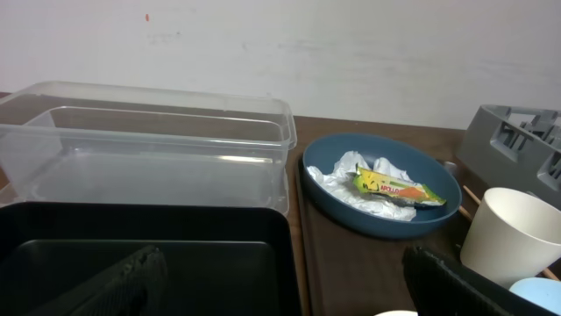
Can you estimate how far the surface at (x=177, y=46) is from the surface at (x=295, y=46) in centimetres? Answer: 22.6 centimeters
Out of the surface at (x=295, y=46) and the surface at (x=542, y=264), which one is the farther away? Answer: the surface at (x=295, y=46)
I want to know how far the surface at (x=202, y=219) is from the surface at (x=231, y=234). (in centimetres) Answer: 3.5 centimeters
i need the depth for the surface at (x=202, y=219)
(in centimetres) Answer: 29.4 centimeters
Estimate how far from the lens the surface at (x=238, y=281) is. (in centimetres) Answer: 26.5 centimeters
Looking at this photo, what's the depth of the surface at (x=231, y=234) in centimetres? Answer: 30.4 centimeters
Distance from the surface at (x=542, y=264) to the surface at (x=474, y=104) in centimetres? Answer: 48.3 centimeters
